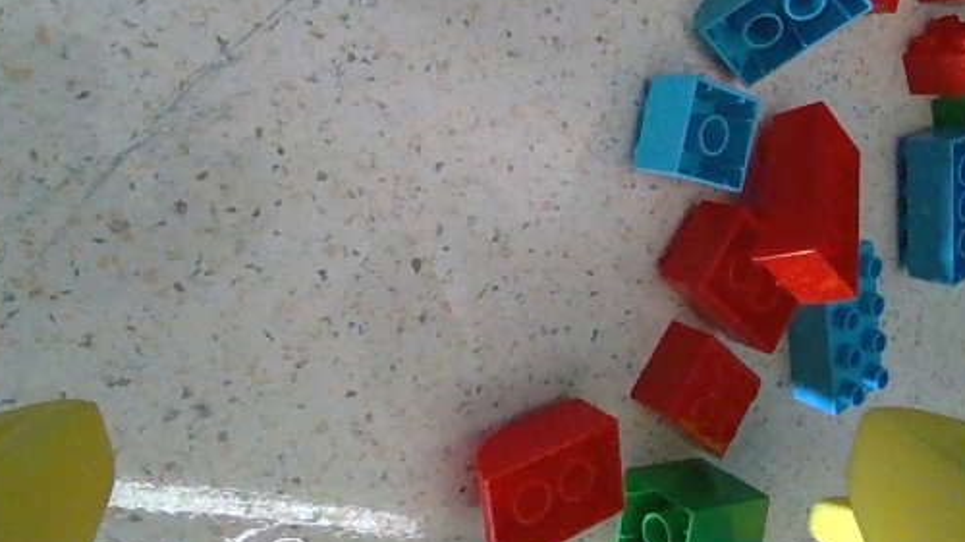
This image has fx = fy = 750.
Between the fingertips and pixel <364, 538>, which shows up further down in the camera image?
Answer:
pixel <364, 538>
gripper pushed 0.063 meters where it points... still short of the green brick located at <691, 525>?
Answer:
yes
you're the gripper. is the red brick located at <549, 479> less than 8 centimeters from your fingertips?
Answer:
no
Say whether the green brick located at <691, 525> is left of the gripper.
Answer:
no
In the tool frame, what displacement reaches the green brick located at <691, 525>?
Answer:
0.069 meters to the right; 0.138 meters down; 0.095 meters forward
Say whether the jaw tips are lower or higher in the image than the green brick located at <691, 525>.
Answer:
higher
